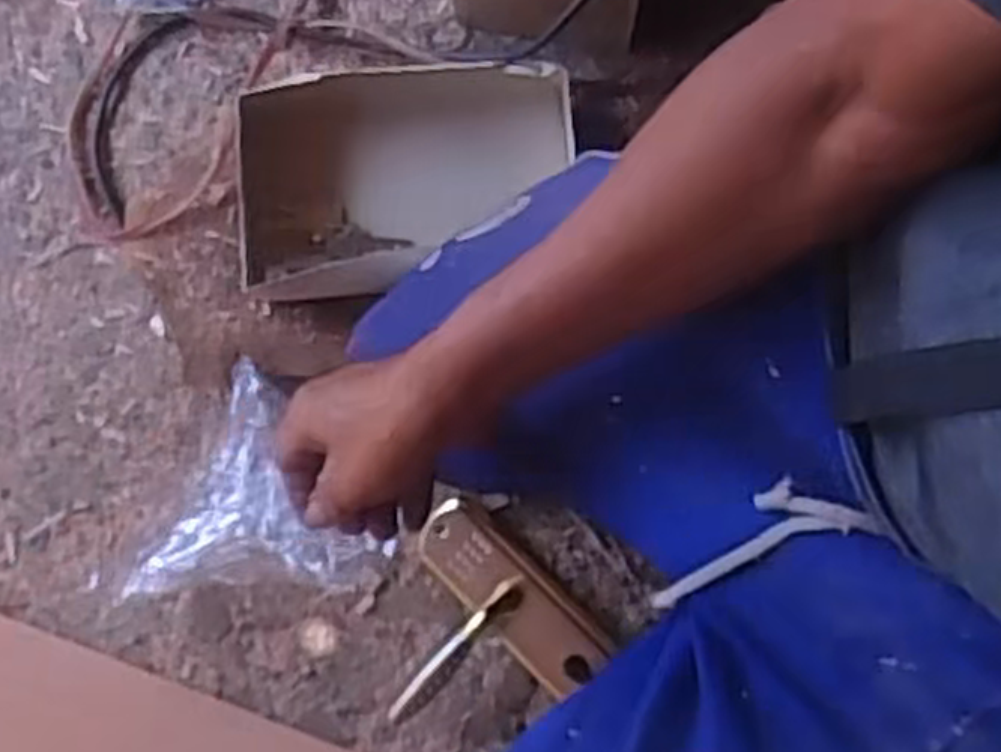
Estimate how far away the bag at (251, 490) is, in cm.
73.4
